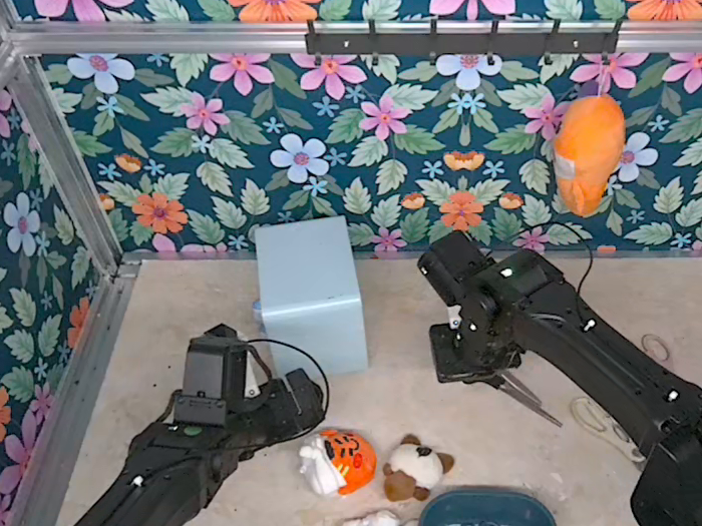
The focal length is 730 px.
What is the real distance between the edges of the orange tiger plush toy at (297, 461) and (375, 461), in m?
0.098
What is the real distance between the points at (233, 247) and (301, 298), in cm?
36.0
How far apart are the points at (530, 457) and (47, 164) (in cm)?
82.1
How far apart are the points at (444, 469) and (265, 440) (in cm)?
27.4
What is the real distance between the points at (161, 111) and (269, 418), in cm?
52.6
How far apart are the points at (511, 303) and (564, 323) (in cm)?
5.2
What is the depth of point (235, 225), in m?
1.216
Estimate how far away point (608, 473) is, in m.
0.981
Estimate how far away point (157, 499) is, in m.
0.560
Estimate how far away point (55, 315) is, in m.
1.121
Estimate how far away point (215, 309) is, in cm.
116.2
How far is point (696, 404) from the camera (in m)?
0.610
